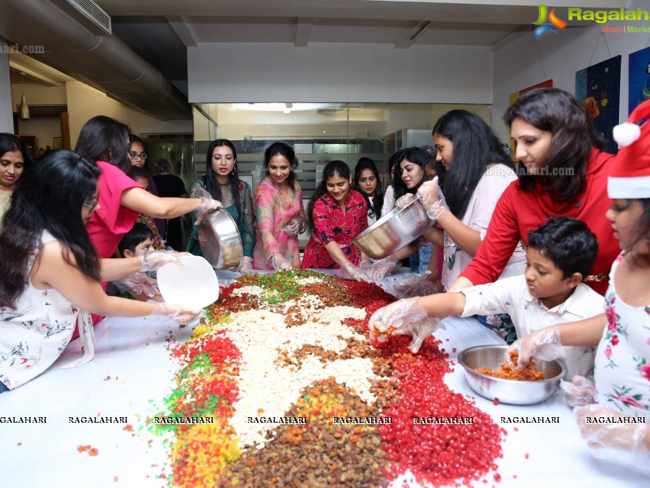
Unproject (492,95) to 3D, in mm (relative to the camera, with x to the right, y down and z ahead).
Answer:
(2155, -1912, 5816)

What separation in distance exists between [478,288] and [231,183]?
2.13 m

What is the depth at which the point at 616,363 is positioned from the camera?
1.07 metres

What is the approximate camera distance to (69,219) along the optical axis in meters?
1.47

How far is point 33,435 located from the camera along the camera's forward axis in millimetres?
1201

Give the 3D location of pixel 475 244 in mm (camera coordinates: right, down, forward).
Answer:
(653, 4, 1959)

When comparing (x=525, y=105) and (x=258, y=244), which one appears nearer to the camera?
(x=525, y=105)

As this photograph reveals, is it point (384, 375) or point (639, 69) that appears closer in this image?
point (384, 375)

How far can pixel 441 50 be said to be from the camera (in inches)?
225

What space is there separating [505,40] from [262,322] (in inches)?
197

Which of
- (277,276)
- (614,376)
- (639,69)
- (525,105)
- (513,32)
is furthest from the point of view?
(513,32)

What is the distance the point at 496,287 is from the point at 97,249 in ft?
5.07

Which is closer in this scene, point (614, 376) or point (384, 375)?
point (614, 376)

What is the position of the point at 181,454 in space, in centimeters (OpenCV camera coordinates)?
(-35, 52, 109)

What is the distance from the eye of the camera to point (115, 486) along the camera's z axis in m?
1.02

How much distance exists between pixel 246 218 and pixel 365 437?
2.39 metres

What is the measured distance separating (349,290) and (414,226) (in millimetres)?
562

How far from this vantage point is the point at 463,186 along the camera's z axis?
2.08 metres

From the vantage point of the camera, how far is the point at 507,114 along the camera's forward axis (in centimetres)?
161

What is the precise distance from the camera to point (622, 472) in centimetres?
106

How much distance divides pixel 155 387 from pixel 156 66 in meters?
6.56

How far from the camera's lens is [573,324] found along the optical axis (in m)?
1.33

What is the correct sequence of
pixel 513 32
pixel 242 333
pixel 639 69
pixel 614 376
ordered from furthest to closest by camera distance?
pixel 513 32 → pixel 639 69 → pixel 242 333 → pixel 614 376
